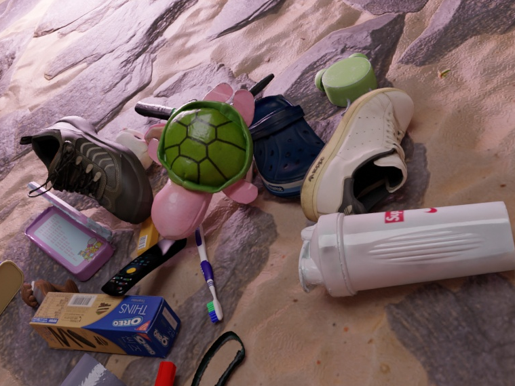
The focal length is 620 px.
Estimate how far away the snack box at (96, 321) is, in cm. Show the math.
Edges: (31, 319), (180, 329)
Actual size across the view ≈ 19.7 cm
Size in pixels = √((180 − 31)² + (329 − 319)²) = 149 px
Distance = focal length × actual size ÷ size in pixels = 620 × 19.7 ÷ 149 = 82.0 cm
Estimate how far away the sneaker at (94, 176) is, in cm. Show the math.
Edges: (21, 137), (144, 220)
Actual size across the view ≈ 22.8 cm
Size in pixels = √((144 − 21)² + (220 − 137)²) = 148 px
Distance = focal length × actual size ÷ size in pixels = 620 × 22.8 ÷ 148 = 95.5 cm
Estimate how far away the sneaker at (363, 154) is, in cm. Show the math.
Edges: (399, 89), (315, 221)
Actual size across the view ≈ 20.3 cm
Size in pixels = √((399 − 315)² + (221 − 89)²) = 156 px
Distance = focal length × actual size ÷ size in pixels = 620 × 20.3 ÷ 156 = 80.7 cm
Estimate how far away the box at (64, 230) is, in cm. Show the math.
Edges: (41, 195), (113, 253)
Actual size across the view ≈ 15.0 cm
Size in pixels = √((113 − 41)² + (253 − 195)²) = 92 px
Distance = focal length × actual size ÷ size in pixels = 620 × 15.0 ÷ 92 = 101.1 cm
